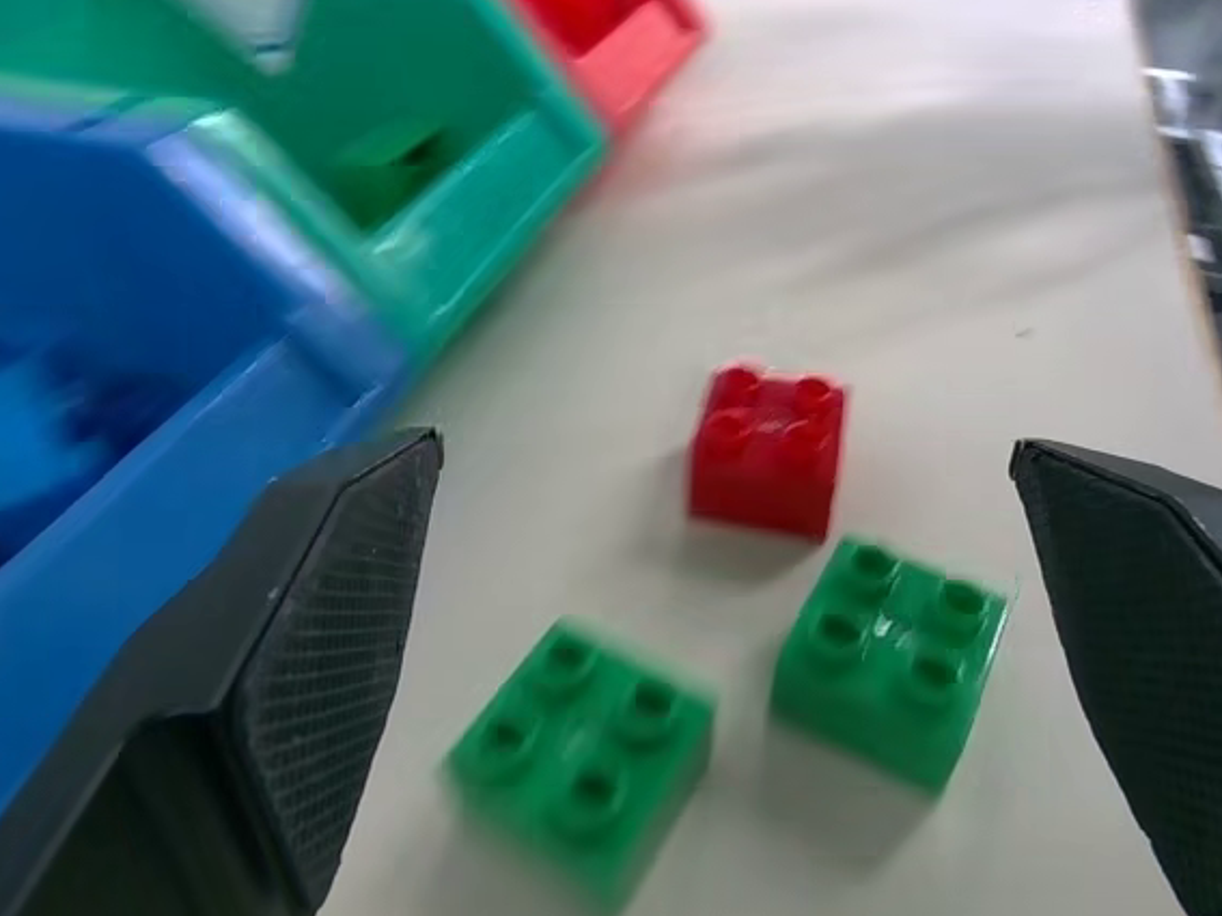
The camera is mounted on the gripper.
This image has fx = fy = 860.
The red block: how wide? I'd say 0.031m.
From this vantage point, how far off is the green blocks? It's about 0.132m away.
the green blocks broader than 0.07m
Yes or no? No
